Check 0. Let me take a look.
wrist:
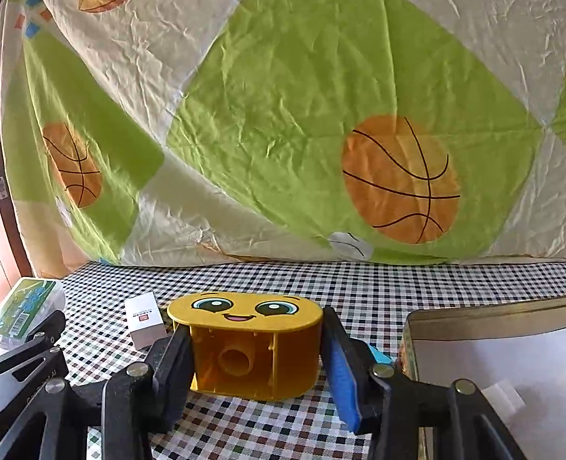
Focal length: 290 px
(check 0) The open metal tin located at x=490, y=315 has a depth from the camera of 209 millimeters.
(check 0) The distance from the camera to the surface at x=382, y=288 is 350 millimeters.
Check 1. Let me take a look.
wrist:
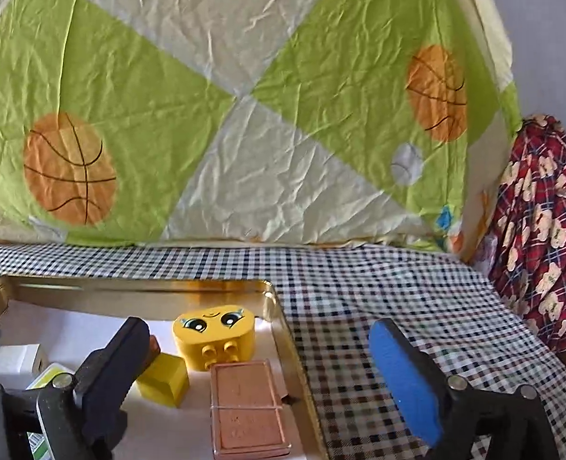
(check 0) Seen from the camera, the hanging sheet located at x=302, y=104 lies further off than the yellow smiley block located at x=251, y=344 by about 222 millimeters.
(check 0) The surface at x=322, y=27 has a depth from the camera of 280 millimeters.
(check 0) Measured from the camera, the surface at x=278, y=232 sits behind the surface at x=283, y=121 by 80 millimeters.
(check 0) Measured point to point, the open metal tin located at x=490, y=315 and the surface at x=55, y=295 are 379 millimeters apart.
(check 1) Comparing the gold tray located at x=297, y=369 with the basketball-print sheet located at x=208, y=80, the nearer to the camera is the gold tray.
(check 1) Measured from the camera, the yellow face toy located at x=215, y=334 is 192 millimeters away.
